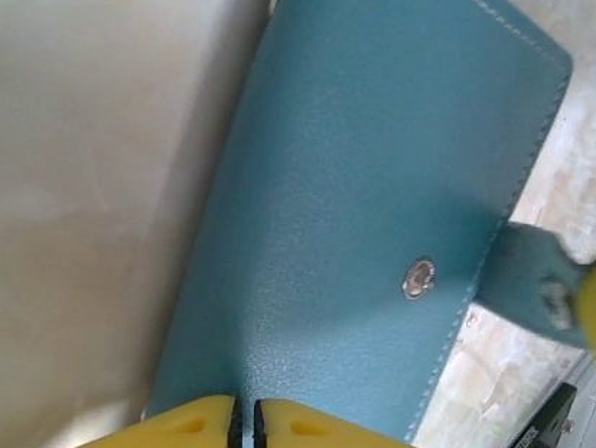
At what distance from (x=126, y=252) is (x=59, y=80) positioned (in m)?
0.029

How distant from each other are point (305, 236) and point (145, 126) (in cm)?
3.1

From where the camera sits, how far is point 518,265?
0.410ft

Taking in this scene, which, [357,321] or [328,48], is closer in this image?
[328,48]

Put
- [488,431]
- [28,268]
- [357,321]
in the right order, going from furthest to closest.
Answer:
1. [488,431]
2. [357,321]
3. [28,268]

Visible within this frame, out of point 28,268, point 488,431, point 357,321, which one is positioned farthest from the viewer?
point 488,431

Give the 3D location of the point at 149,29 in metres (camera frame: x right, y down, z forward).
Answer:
(-0.021, -0.027, 0.077)

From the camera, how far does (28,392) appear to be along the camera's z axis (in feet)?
0.268

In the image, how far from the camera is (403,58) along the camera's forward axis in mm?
95

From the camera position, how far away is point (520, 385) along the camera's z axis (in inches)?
13.58

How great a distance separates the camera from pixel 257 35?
9.4cm

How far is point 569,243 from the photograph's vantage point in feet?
1.044

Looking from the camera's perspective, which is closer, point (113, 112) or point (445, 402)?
point (113, 112)

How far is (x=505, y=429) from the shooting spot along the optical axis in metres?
0.357

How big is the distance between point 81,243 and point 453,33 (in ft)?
0.233

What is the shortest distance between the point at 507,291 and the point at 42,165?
0.100 metres

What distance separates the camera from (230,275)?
0.089m

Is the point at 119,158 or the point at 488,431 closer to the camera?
the point at 119,158

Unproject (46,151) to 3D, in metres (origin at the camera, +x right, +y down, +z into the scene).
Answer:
(-0.033, -0.010, 0.072)

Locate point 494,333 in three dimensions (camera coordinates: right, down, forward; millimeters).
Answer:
(87, 49, 263)

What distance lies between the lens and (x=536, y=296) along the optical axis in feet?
0.398

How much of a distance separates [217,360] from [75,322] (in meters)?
0.023

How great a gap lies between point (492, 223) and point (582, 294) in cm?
3.3
